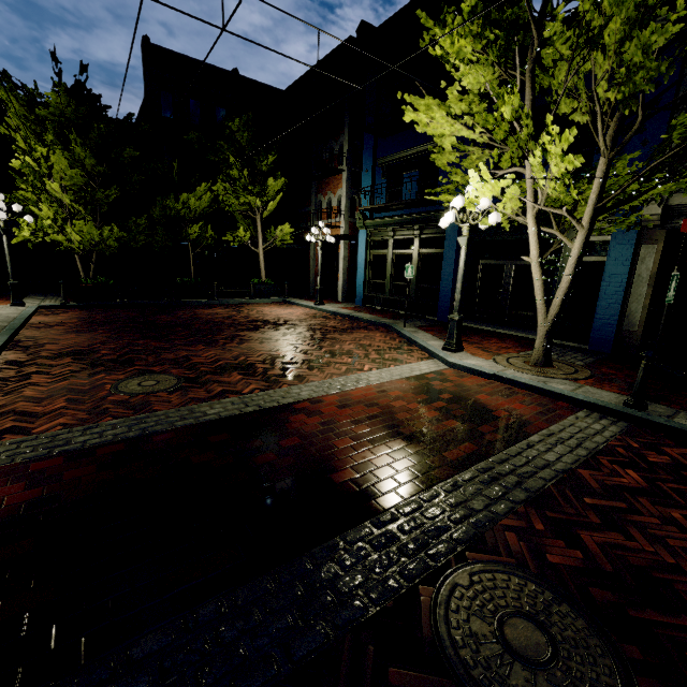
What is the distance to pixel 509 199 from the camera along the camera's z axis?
689cm

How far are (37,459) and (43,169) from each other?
40.5 ft

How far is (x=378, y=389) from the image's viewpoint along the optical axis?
5.86 meters

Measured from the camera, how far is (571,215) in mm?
6137

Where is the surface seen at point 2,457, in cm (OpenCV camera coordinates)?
(-345, 116, 348)

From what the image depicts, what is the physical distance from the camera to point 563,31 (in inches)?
238

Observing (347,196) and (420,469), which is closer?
(420,469)

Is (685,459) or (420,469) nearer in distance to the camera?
(420,469)

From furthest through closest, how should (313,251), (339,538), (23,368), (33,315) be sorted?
(313,251) > (33,315) > (23,368) > (339,538)

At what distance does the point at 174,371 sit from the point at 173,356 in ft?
3.59

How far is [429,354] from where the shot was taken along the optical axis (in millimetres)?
8289

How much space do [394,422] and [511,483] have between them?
1.60 m

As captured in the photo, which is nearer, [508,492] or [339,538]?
[339,538]

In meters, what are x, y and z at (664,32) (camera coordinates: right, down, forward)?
(4.03, -3.89, 4.30)

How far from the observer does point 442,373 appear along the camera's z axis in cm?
691

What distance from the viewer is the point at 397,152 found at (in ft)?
45.4

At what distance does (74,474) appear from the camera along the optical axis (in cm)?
326

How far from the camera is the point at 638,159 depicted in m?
7.94

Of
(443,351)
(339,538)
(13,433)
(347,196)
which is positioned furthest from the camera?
(347,196)

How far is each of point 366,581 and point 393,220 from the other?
13751 millimetres

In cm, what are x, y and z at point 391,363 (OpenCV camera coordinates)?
(104, 43, 748)

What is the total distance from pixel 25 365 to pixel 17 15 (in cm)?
12004

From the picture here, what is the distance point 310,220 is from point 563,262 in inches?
555
